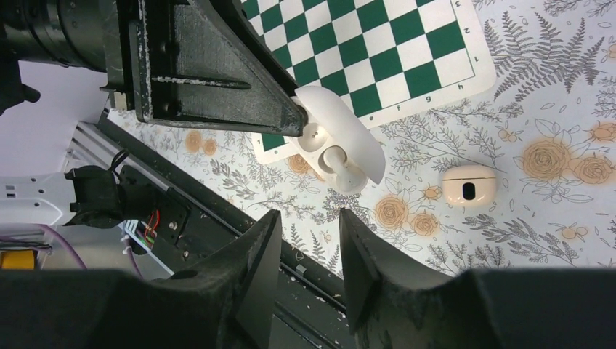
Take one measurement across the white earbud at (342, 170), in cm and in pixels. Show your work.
True span ≈ 2.9 cm
Edge pixels: (325, 151), (360, 190)
Span in the image = √((360 - 325)² + (190 - 151)²) = 52 px
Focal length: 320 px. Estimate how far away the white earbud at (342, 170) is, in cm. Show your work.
Depth = focal length × true span / span in the image = 320 × 2.9 / 52 = 17.8 cm
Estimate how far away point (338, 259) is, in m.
0.42
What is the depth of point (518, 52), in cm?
34.5
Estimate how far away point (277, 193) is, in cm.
46.6
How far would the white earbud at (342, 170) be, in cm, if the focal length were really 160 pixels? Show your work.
Depth = focal length × true span / span in the image = 160 × 2.9 / 52 = 8.9 cm
